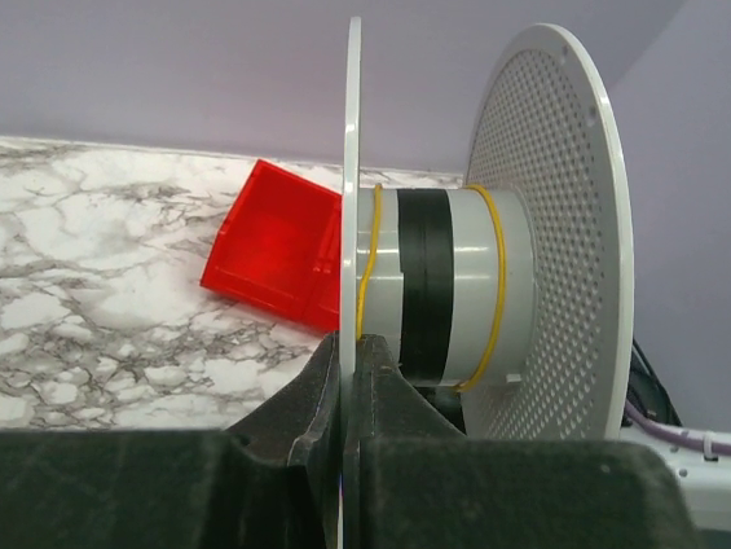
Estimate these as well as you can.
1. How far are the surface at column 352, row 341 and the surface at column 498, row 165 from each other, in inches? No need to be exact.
5 inches
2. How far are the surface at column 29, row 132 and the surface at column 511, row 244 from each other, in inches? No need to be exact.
27 inches
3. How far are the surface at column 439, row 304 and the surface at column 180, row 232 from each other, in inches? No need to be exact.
21 inches
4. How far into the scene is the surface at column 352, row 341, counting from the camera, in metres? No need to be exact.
0.11 metres
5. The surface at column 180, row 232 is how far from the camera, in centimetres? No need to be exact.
64 centimetres
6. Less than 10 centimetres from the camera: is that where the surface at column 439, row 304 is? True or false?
false
